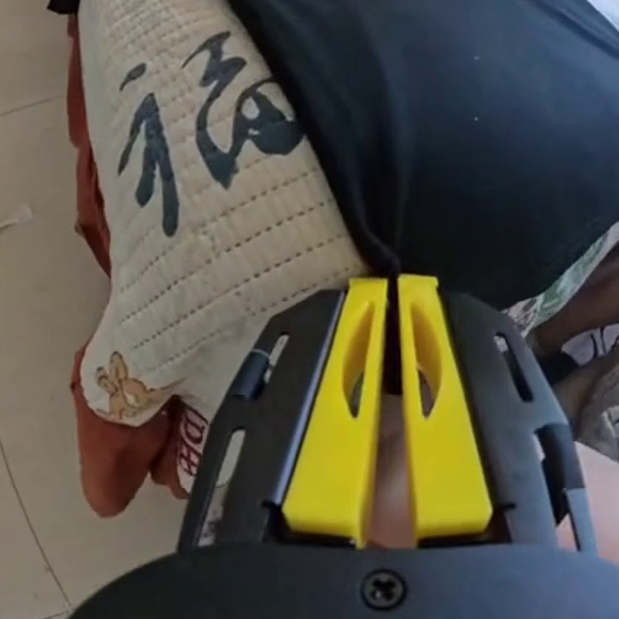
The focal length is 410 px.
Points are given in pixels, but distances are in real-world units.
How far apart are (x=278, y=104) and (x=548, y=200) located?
7.60 inches

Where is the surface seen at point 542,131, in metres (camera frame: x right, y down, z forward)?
(0.164, -0.127, 0.241)

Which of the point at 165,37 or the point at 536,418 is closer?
the point at 536,418

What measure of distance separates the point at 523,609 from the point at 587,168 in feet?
1.09

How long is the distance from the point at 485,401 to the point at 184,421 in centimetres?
27.6

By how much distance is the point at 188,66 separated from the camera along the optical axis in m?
0.19

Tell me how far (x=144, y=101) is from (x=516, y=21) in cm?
38.2

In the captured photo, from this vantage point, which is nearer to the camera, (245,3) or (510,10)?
(245,3)

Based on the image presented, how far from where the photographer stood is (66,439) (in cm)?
55.9

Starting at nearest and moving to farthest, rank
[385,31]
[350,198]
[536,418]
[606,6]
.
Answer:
[536,418] → [350,198] → [385,31] → [606,6]

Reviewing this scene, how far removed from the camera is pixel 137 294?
7.57 inches

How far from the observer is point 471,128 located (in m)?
0.22

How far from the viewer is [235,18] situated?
0.666 feet

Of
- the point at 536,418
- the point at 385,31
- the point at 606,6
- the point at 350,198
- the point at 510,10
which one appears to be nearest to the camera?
the point at 536,418

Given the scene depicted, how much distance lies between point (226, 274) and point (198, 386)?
3.47 inches

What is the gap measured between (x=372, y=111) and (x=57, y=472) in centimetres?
63.8

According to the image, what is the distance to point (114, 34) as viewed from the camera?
0.730ft

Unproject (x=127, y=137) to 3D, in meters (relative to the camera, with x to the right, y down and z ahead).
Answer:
(-0.100, -0.087, 0.197)

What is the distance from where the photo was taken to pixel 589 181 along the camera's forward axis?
0.864 feet

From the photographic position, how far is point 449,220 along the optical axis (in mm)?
209

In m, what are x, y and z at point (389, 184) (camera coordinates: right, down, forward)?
(0.036, -0.057, 0.179)

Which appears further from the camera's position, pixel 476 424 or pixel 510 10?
pixel 510 10

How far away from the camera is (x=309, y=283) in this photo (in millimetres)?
169
